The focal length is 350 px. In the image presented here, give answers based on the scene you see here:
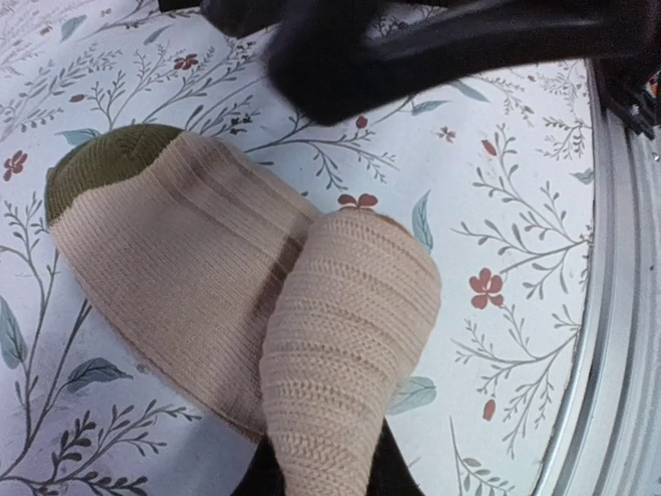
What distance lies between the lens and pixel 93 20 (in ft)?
0.56

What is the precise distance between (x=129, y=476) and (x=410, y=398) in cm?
10.2

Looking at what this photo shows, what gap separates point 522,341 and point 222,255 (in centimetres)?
12.3

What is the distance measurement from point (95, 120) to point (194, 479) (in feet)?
0.53

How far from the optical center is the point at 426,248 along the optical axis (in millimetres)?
138

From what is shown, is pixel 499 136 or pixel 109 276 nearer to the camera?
pixel 109 276

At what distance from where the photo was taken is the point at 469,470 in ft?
0.34

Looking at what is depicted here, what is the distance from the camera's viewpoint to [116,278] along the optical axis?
10.2 centimetres

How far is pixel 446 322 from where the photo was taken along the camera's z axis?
0.416 feet

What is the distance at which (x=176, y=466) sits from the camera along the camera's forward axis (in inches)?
3.63

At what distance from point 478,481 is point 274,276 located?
109mm

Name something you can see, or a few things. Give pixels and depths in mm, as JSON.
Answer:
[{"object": "tight roll", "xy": [346, 342], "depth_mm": 74}, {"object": "metal rail", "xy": [620, 342], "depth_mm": 135}]

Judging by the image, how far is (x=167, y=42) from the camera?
16.6cm

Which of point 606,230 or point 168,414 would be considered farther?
point 606,230

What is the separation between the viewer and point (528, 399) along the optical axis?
0.12 m

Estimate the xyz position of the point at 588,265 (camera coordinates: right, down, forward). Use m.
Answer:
(0.136, 0.012, 0.149)

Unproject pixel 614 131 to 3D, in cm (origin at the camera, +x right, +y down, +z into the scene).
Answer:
(23.0, -8.9, 20.9)

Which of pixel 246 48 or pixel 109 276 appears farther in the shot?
pixel 246 48
